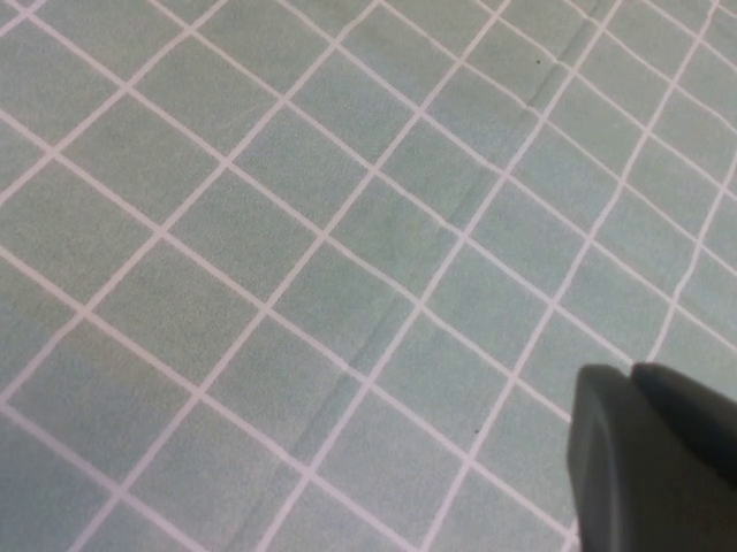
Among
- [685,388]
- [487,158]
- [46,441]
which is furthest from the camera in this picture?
[487,158]

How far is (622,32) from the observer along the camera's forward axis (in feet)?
1.172

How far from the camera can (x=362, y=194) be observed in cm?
28.2

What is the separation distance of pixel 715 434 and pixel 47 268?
0.213 metres

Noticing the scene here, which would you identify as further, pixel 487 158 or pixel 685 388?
pixel 487 158

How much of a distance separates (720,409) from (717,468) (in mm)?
17

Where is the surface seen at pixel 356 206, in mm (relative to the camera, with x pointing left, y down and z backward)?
(1, -31, -279)

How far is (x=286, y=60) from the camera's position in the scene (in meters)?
0.294

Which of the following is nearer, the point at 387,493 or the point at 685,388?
the point at 685,388

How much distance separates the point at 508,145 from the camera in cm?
31.2

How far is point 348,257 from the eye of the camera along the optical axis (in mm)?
270

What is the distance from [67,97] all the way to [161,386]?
0.116 m

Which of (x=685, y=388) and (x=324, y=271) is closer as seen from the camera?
(x=685, y=388)

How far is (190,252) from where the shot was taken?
0.253 m

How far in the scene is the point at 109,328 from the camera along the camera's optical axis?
0.237 m

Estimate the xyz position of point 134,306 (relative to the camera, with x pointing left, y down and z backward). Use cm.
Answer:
(7.8, 0.8, -24.1)

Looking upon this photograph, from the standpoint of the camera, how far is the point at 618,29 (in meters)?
0.357

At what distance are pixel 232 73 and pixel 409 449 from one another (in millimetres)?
165

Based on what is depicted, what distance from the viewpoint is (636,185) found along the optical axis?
324 mm

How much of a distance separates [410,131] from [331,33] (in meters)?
0.056

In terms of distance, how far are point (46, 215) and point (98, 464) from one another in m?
0.088

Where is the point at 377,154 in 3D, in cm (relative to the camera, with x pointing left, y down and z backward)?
(-0.7, -5.4, -29.1)

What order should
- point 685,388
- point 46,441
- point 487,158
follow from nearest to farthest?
point 685,388
point 46,441
point 487,158
